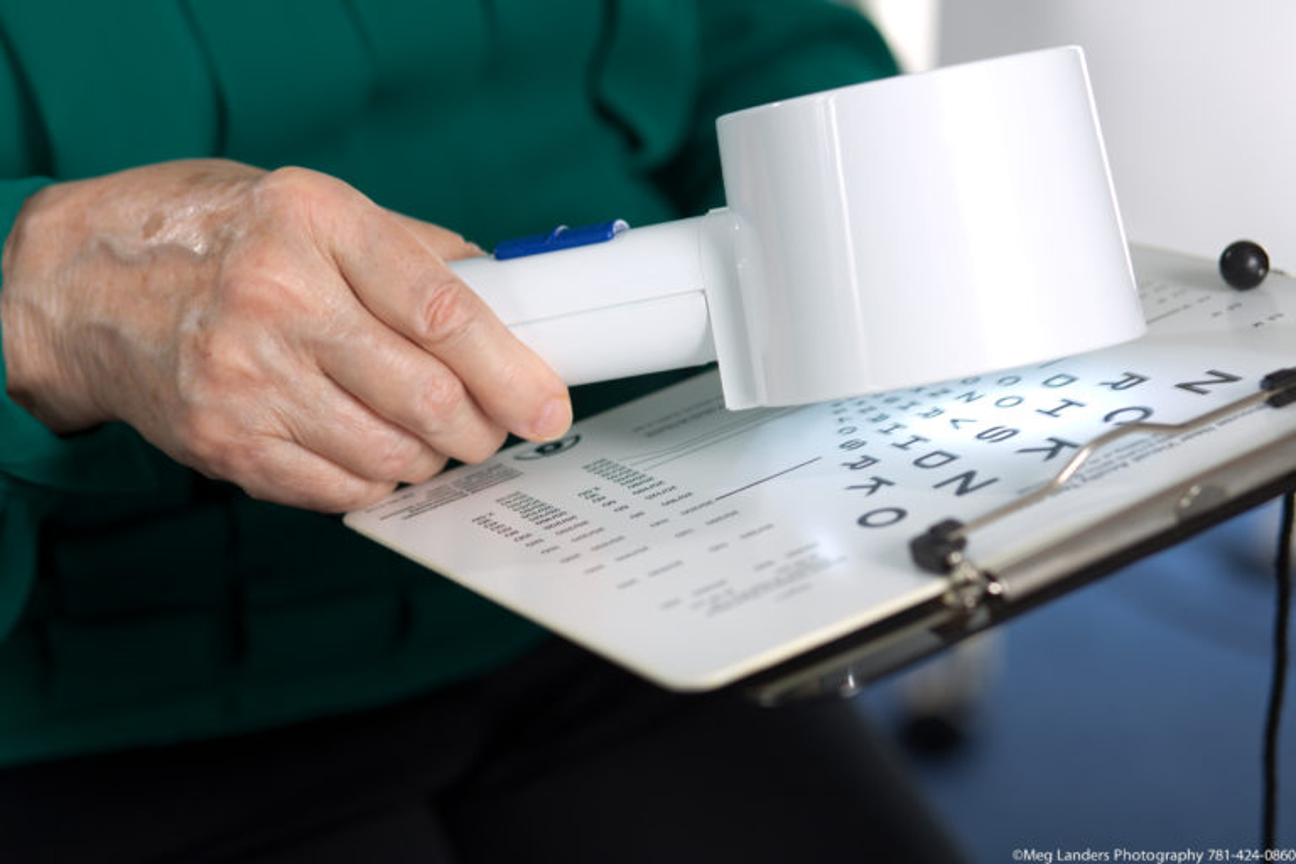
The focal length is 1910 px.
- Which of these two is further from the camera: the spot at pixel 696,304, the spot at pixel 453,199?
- the spot at pixel 453,199
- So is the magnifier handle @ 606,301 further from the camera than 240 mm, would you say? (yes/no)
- yes
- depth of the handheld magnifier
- 532 mm
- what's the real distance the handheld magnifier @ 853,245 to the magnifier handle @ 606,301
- 87 mm
